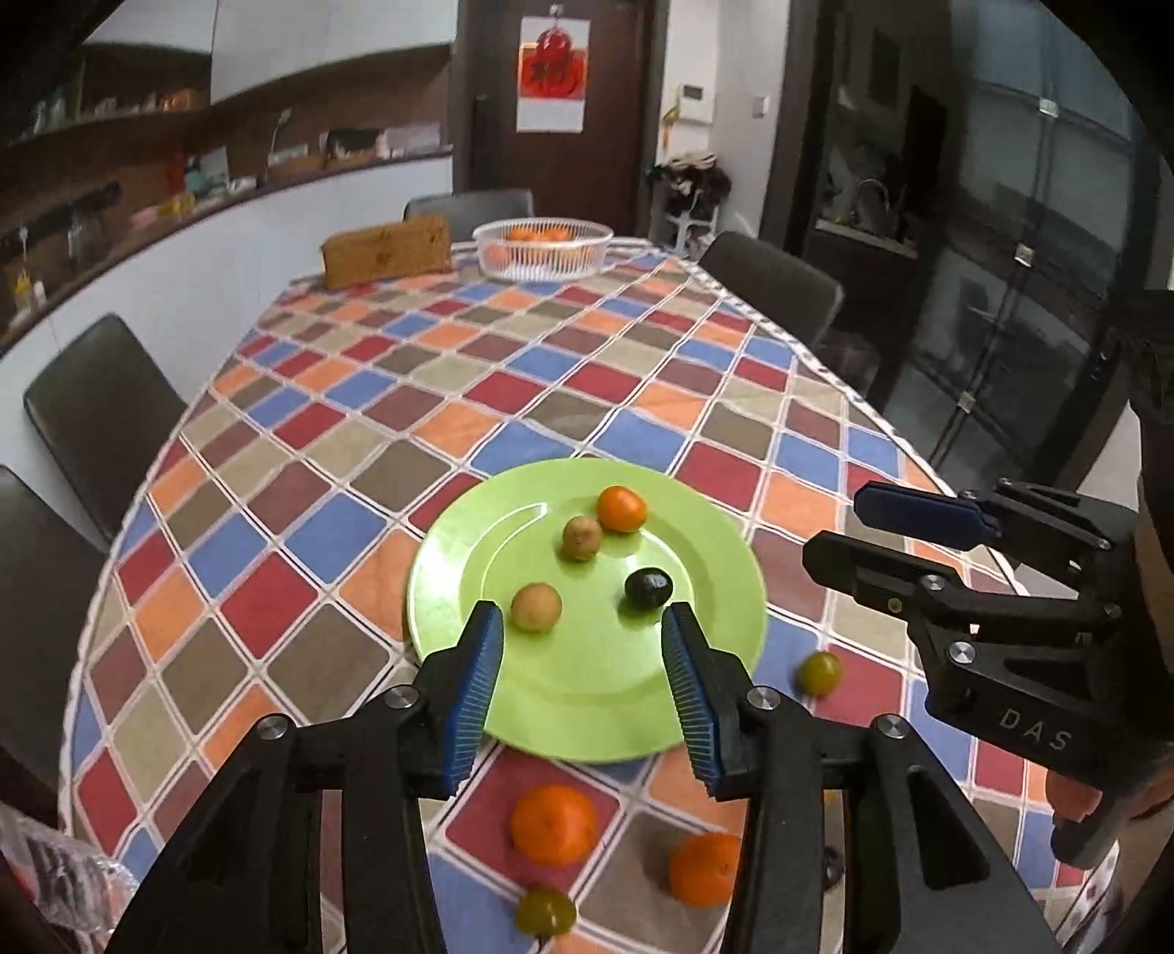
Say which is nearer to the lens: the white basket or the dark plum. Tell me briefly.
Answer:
the dark plum
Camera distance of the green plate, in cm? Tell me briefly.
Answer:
Around 23 cm.
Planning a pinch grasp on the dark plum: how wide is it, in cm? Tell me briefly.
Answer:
Something like 3 cm.
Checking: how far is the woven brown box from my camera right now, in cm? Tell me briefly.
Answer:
Its depth is about 69 cm.
